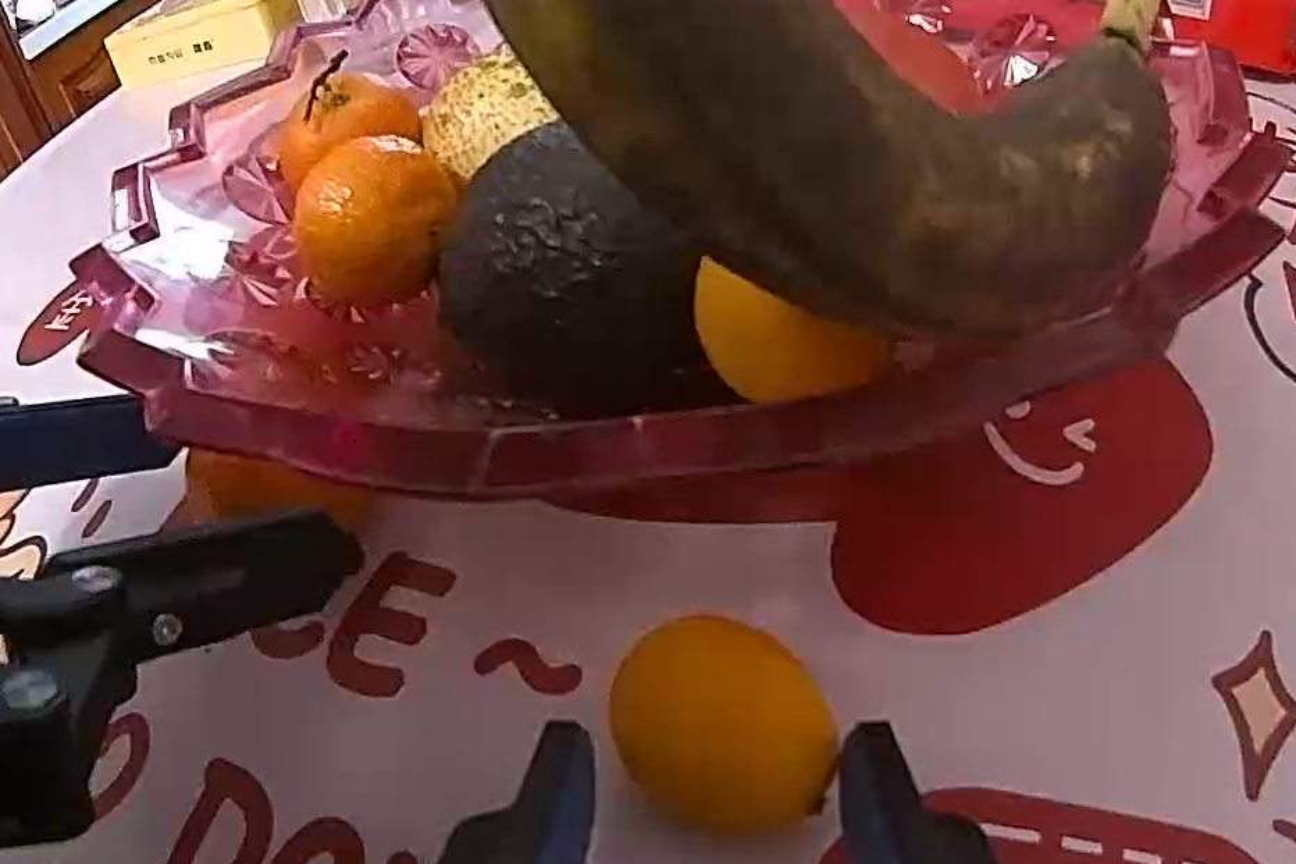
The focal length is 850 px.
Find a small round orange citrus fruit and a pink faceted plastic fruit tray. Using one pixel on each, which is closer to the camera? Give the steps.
Small round orange citrus fruit: at (725, 724), depth ≈ 11.7 cm
Pink faceted plastic fruit tray: at (840, 427), depth ≈ 8.9 cm
Comparison: 8.9 < 11.7
Closer: pink faceted plastic fruit tray
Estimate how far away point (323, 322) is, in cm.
17.5
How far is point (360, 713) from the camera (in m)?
0.150
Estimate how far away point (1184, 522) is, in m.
0.160
